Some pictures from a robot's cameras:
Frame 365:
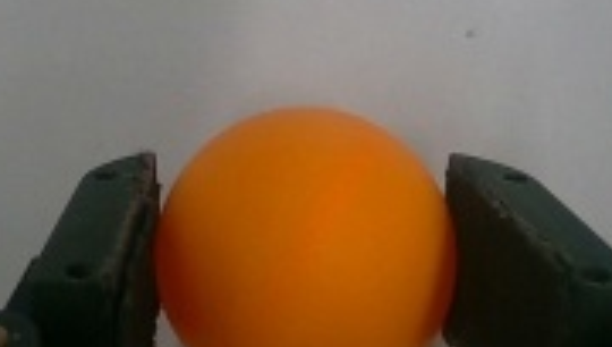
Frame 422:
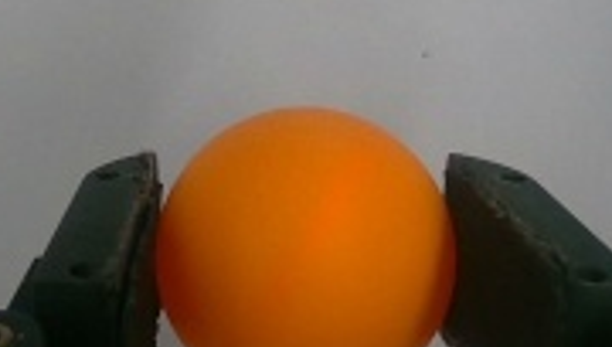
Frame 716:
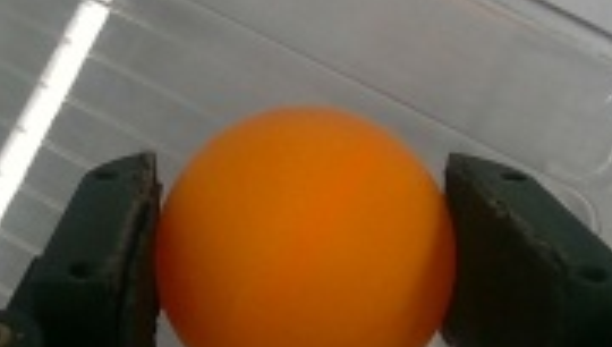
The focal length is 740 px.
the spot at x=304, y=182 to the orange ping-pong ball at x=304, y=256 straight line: 0.8 centimetres.
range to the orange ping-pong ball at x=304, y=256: 7.6 centimetres.
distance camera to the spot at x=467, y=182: 8.9 centimetres.
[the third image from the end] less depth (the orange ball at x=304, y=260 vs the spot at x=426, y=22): The orange ball at x=304, y=260.
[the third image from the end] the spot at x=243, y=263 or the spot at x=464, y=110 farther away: The spot at x=464, y=110.
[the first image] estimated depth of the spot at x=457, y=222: 9.3 centimetres.
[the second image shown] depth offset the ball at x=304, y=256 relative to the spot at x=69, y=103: -9.4 centimetres.
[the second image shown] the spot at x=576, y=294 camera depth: 6.6 centimetres.
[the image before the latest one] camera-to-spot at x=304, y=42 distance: 17.3 centimetres.
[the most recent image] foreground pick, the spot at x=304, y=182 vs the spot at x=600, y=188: The spot at x=304, y=182.
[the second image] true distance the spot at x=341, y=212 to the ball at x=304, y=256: 0.6 centimetres.
